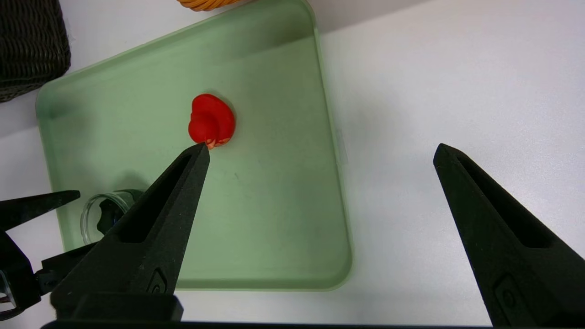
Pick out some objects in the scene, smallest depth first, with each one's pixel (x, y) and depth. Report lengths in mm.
1. red rubber duck: [212, 122], 274 mm
2. green tray: [270, 214], 294 mm
3. black wicker basket: [34, 50], 330 mm

